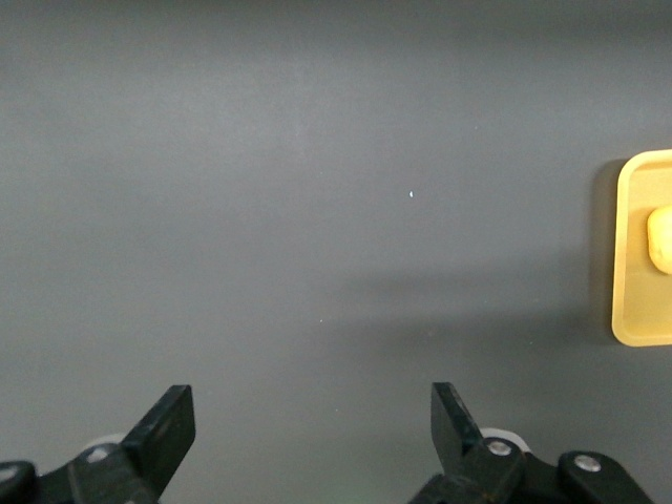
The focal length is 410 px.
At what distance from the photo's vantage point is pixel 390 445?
624mm

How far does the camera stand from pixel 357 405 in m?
0.61

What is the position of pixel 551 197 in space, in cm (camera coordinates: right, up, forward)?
(29.1, 8.0, 55.4)

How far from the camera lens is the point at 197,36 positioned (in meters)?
0.53

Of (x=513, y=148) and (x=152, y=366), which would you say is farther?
(x=152, y=366)

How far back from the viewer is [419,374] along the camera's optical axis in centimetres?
60.3

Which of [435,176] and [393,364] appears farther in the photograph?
[393,364]

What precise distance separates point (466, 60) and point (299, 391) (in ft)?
1.70

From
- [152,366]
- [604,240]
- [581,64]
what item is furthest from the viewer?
[152,366]

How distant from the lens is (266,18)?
0.53 meters

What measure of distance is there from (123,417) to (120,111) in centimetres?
45.7

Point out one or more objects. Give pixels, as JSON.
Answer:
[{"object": "potato", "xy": [662, 236]}]

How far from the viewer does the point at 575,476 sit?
94mm

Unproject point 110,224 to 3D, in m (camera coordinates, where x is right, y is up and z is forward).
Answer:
(-0.327, 0.046, 0.578)

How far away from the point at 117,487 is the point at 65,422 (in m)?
0.70

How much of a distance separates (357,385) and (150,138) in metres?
0.46

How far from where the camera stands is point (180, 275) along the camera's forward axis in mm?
588

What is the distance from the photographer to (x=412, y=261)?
575 millimetres
